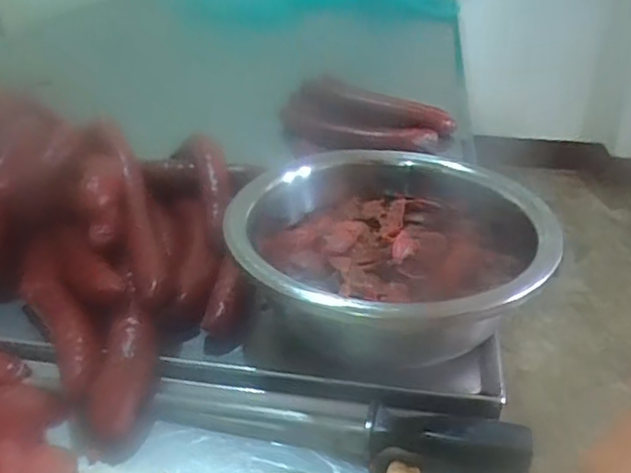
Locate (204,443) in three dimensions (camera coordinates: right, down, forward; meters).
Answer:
(-0.086, 0.160, 0.472)

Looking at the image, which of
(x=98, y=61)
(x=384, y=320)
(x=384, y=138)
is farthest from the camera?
(x=98, y=61)

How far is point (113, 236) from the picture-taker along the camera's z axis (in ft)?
1.918

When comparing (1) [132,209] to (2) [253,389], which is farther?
(1) [132,209]

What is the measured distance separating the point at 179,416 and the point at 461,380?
235 millimetres

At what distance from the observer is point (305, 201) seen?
25.26 inches

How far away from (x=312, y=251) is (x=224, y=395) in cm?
14.1

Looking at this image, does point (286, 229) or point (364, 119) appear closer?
point (286, 229)

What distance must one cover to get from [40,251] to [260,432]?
1.041 feet

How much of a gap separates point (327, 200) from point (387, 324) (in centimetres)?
24.5

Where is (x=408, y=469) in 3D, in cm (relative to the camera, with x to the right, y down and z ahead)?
(6.9, 17.3, 44.7)

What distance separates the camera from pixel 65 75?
1422mm

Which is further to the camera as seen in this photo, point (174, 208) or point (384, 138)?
point (384, 138)

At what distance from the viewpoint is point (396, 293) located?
0.481m

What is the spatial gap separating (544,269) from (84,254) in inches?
16.10

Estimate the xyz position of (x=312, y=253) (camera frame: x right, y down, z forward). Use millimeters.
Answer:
(-3, 15, 530)

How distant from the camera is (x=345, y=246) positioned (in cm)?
52.7

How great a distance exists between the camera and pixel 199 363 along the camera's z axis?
1.687 feet

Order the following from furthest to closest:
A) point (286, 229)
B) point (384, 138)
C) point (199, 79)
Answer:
point (199, 79) > point (384, 138) > point (286, 229)

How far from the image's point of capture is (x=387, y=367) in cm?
52.1

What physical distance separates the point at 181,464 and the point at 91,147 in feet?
1.176

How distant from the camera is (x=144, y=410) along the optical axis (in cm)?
48.5

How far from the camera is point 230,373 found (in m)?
0.506
